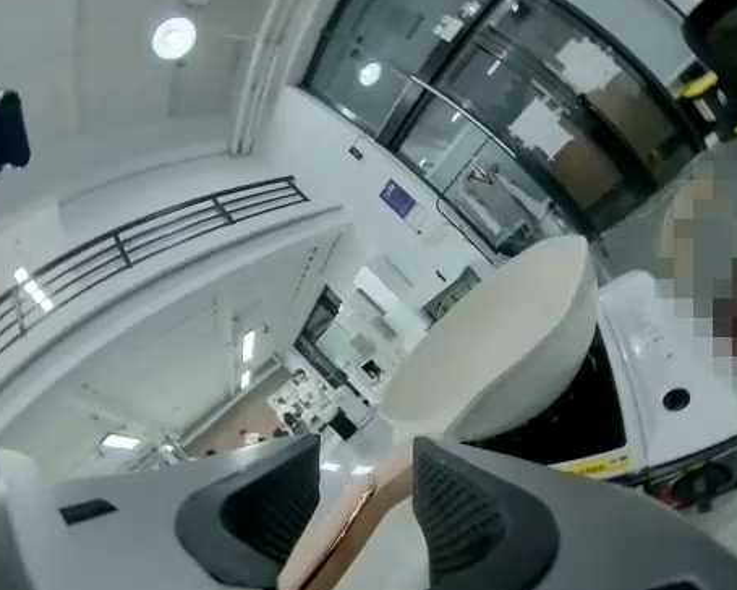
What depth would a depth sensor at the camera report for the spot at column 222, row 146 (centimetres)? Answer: 352 centimetres.
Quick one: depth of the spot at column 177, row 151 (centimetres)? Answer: 293 centimetres.
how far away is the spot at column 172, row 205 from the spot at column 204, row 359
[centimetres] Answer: 244 centimetres.
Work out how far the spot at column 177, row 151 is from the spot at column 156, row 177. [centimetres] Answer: 55 centimetres.
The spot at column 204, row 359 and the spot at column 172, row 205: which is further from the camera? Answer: The spot at column 204, row 359.
